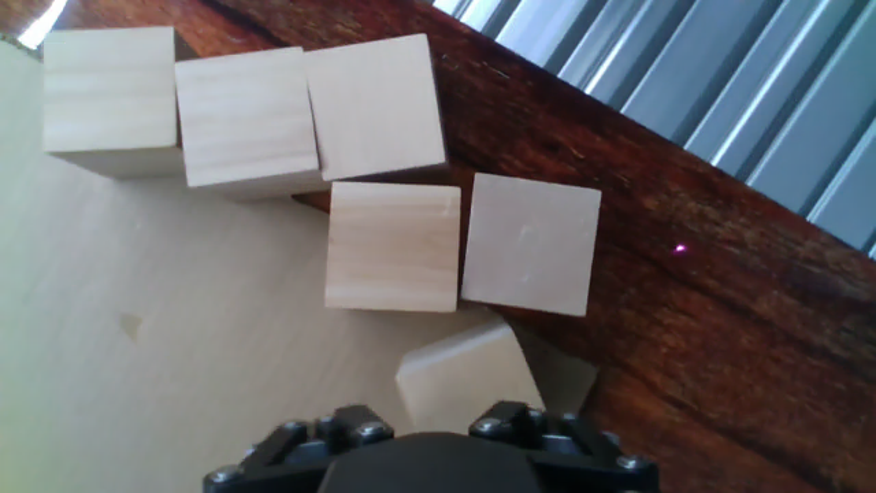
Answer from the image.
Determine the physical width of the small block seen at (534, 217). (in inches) Close to 2.3 inches.
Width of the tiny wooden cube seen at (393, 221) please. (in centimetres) Roughly 5.9 centimetres.
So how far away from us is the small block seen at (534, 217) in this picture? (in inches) Around 11.2 inches.
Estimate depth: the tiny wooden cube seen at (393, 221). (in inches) Around 11.2 inches.
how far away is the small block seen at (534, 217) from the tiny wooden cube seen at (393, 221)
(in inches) The distance is about 2.6 inches.
